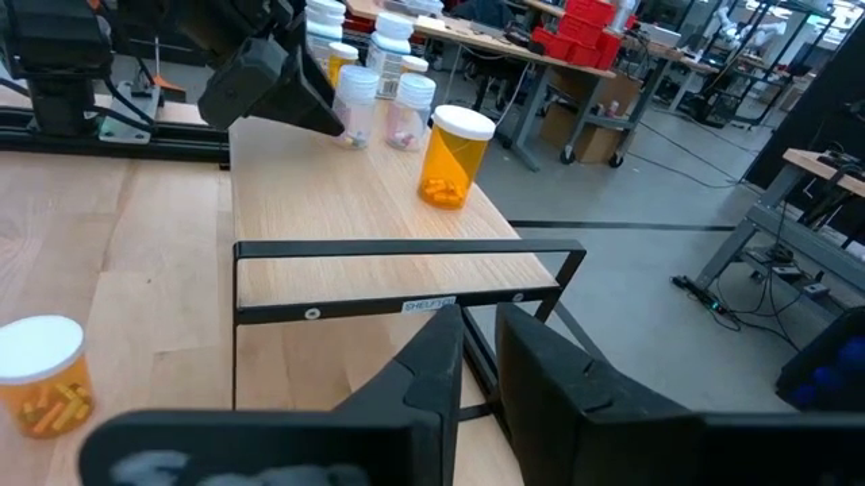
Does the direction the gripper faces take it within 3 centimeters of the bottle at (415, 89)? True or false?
false
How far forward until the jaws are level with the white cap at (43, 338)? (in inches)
4.7 inches
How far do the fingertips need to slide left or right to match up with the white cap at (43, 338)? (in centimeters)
left: 23.7 centimeters
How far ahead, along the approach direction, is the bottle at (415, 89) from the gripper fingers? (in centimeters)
29.9 centimeters
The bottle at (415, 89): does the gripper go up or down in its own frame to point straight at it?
up
